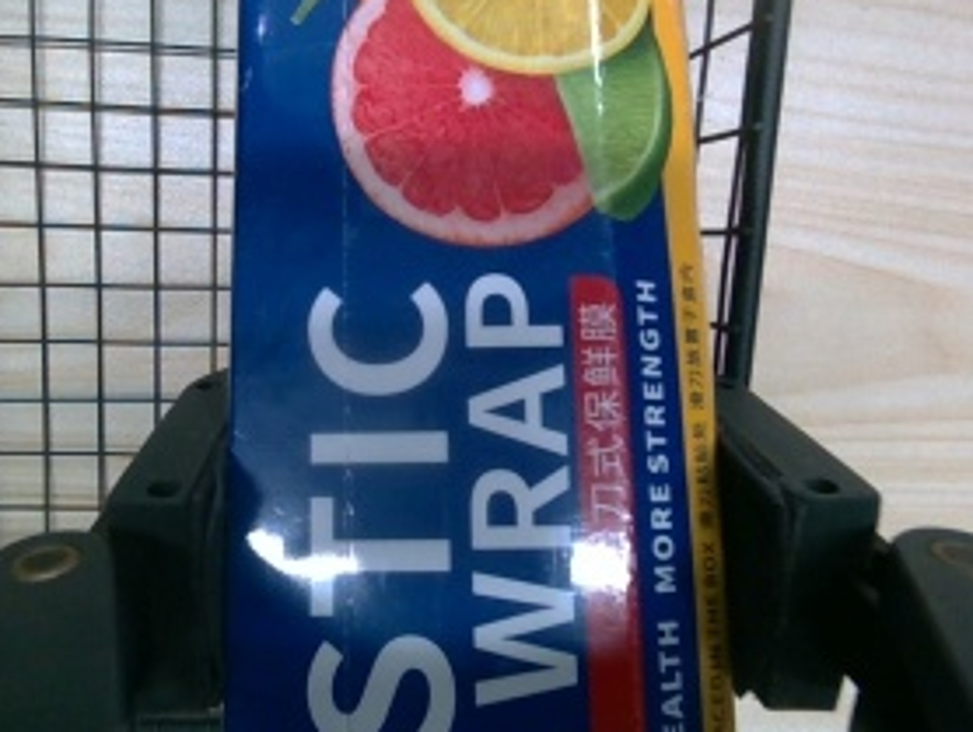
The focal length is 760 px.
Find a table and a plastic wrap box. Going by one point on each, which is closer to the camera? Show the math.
Table: at (957, 215), depth ≈ 18.5 cm
Plastic wrap box: at (467, 387), depth ≈ 7.2 cm
Depths: 7.2 < 18.5
Closer: plastic wrap box
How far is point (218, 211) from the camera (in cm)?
17.0
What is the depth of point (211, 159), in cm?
16.8
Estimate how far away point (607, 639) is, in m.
0.071
